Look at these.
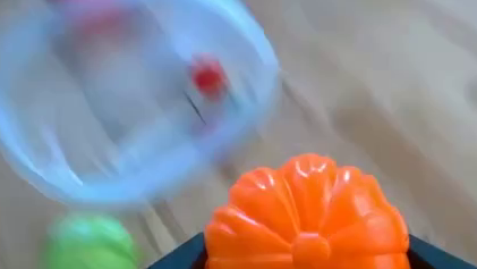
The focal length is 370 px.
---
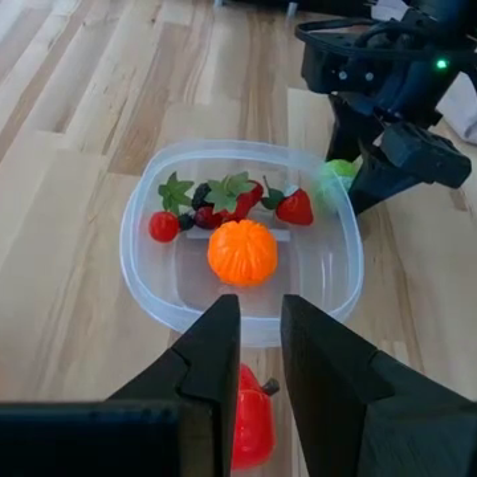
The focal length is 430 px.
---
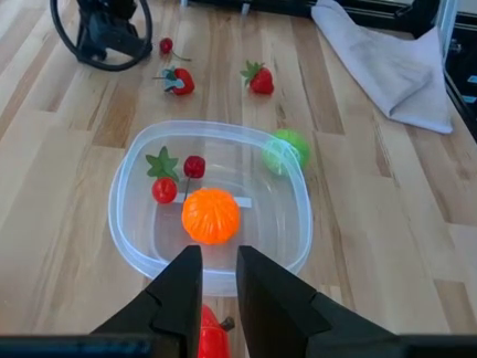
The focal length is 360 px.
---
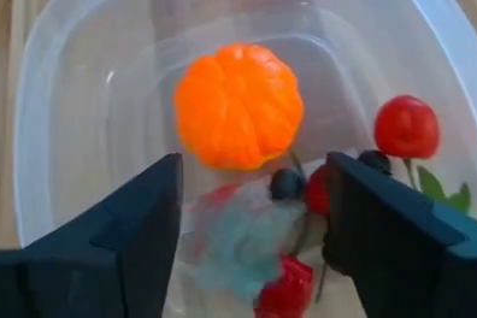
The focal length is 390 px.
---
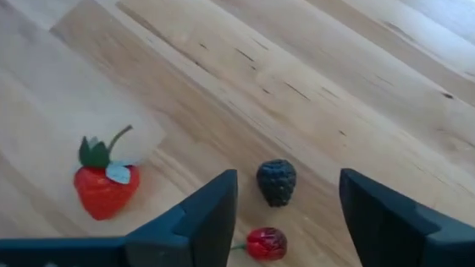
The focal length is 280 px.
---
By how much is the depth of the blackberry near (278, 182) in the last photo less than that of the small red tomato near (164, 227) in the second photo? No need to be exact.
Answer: 7in
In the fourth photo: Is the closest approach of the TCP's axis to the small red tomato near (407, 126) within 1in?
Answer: no
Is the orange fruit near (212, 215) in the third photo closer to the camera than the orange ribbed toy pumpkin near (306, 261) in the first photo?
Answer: no
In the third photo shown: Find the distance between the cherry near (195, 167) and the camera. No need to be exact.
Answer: about 14in
